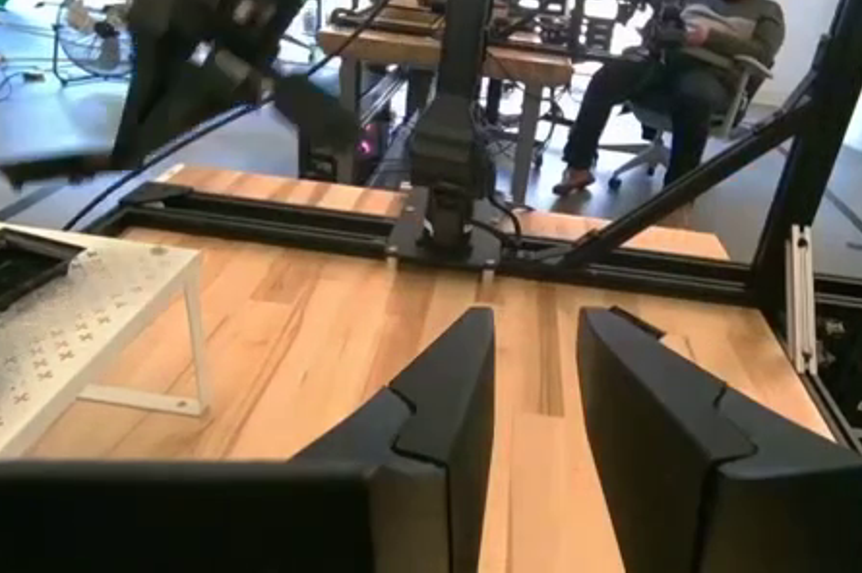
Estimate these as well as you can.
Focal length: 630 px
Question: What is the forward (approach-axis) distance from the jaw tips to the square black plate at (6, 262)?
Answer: Roughly 24.5 centimetres

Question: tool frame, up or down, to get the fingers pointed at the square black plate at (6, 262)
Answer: Down

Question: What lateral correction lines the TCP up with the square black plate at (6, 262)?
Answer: 29.6 centimetres to the left

